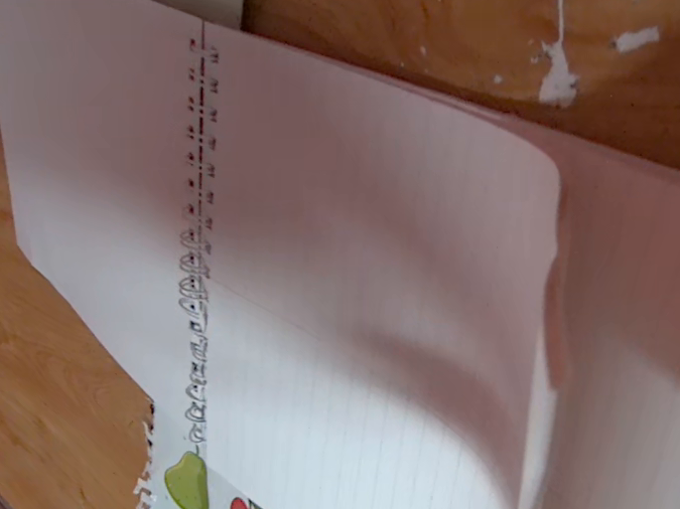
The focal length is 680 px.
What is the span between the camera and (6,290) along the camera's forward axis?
1.678ft

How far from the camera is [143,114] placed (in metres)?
0.297

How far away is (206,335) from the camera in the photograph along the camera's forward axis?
0.287 metres

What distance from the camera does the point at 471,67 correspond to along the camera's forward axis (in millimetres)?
175

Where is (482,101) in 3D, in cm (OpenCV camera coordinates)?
(3.7, -3.5, 17.4)

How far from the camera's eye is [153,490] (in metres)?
0.354

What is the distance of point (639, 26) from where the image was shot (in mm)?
138

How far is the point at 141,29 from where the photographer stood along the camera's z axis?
292mm

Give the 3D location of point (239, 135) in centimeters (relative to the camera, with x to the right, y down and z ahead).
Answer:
(-3.0, -3.5, 24.9)

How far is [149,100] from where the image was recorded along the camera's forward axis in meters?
0.292

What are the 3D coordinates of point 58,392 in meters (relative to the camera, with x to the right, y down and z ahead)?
(-0.168, 0.085, 0.474)

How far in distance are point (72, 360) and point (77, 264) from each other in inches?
3.40

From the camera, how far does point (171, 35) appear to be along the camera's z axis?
276 millimetres

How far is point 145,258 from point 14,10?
0.465ft
